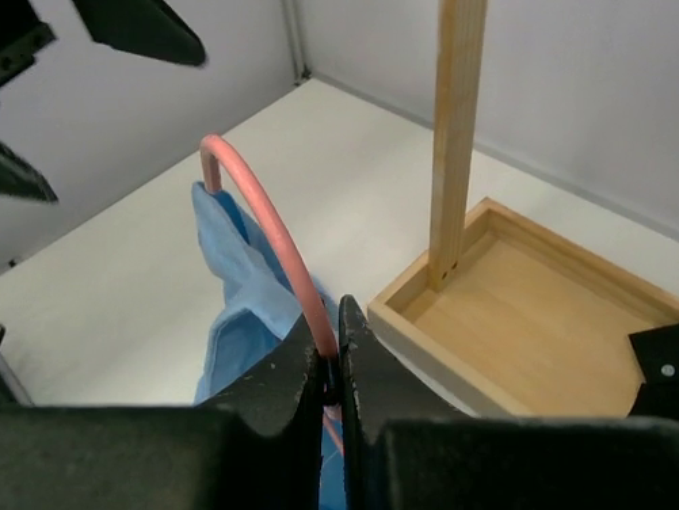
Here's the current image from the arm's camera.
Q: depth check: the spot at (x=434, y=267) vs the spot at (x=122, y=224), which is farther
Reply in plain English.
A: The more distant is the spot at (x=122, y=224).
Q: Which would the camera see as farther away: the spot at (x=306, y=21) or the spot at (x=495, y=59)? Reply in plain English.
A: The spot at (x=306, y=21) is deeper.
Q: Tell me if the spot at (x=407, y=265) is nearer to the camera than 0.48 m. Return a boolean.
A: False
